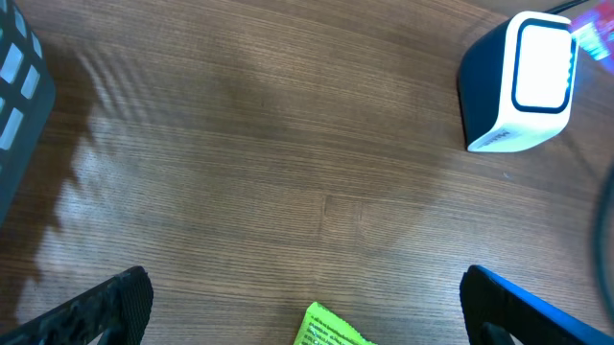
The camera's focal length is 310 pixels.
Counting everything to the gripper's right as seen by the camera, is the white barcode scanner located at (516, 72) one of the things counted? yes
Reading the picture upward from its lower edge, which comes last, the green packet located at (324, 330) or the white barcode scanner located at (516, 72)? the white barcode scanner
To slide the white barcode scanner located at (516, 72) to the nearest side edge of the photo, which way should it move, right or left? right
